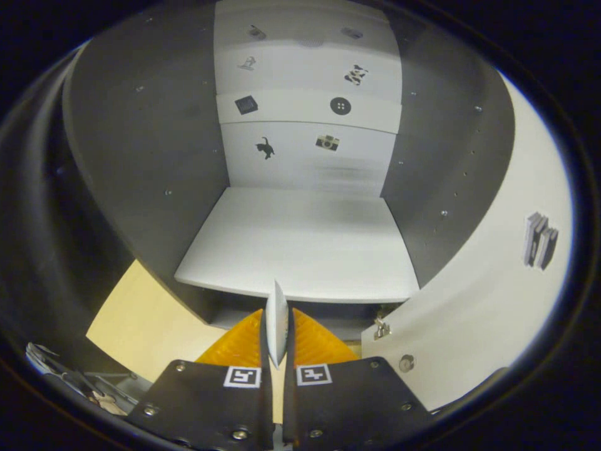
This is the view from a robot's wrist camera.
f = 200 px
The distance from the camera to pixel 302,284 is 24.5 cm.
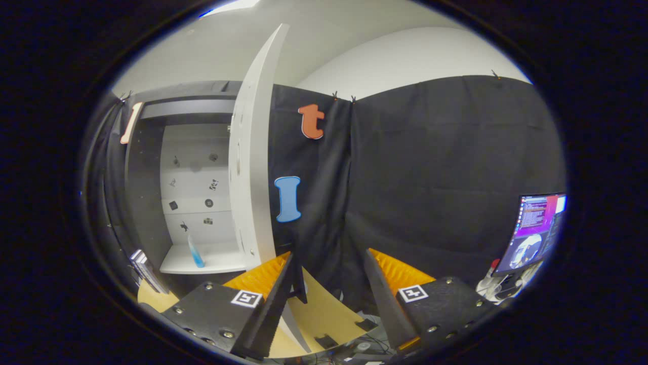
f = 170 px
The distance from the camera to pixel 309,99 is 101.6 cm.
